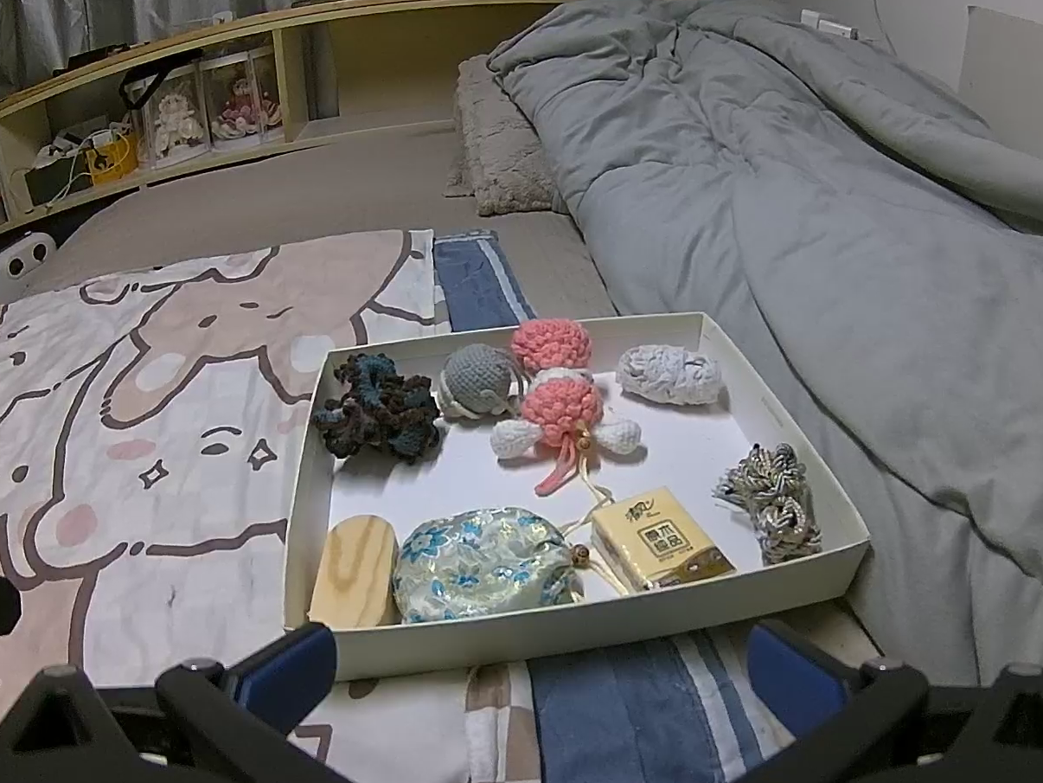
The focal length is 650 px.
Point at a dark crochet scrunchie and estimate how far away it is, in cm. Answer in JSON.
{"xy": [376, 419], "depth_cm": 41.6}
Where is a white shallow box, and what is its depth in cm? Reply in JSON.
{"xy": [809, 569], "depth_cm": 32.2}
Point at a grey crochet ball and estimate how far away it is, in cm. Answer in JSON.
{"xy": [475, 379], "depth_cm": 45.5}
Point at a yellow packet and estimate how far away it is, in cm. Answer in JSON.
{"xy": [660, 548], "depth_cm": 35.1}
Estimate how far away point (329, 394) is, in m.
0.45
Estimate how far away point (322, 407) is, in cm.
43.8
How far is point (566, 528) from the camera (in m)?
0.40
